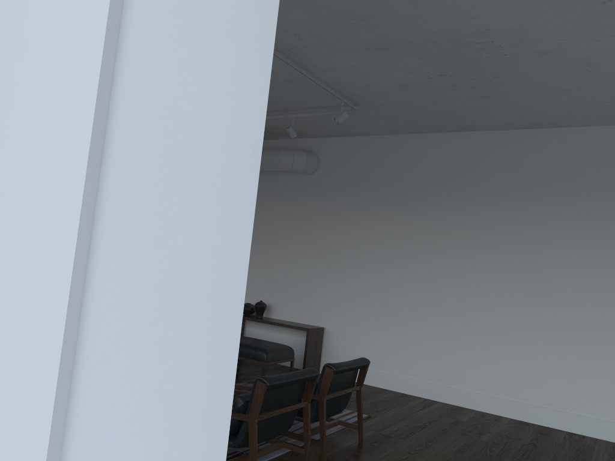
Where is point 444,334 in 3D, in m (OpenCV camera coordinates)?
(1.61, 1.22, 6.29)

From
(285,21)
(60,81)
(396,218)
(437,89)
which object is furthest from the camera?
(396,218)

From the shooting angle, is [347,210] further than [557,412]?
Yes

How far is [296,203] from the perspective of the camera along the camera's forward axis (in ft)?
25.0

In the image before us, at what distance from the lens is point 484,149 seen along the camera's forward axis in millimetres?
6292

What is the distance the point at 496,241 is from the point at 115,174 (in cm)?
589

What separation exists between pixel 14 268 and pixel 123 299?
824 millimetres

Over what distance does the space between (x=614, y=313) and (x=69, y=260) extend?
18.3 ft

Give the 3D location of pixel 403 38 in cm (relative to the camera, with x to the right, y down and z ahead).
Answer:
(74, -148, 410)

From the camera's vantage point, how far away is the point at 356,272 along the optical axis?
6984 mm

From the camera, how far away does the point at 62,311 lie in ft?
4.20

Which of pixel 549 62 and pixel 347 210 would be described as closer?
pixel 549 62

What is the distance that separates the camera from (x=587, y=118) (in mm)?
5481

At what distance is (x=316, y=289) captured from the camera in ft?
23.9

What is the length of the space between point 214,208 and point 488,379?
5.77 meters

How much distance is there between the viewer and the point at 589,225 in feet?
18.4

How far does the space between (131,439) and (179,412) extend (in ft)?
0.32

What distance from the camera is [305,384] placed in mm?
3777

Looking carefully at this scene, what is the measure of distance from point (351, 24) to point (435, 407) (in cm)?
416

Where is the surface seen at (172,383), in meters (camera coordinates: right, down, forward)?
(-0.22, 0.24, 0.85)

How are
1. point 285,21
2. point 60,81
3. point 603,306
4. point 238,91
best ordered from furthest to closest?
point 603,306 → point 285,21 → point 60,81 → point 238,91

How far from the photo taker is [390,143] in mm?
6938

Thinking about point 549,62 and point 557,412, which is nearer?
point 549,62
